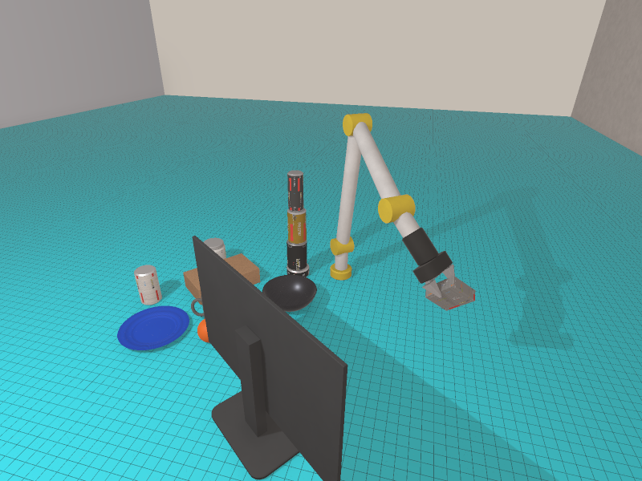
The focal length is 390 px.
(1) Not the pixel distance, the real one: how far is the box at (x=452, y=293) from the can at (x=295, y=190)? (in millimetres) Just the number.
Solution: 623
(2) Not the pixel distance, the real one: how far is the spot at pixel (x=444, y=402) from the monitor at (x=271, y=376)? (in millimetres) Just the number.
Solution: 471
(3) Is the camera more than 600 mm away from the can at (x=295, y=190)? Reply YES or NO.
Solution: YES.
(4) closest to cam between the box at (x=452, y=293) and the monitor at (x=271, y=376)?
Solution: monitor
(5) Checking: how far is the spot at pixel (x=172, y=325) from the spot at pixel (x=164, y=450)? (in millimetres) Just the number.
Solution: 426
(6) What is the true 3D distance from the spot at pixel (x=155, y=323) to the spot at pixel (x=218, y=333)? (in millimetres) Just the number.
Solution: 370
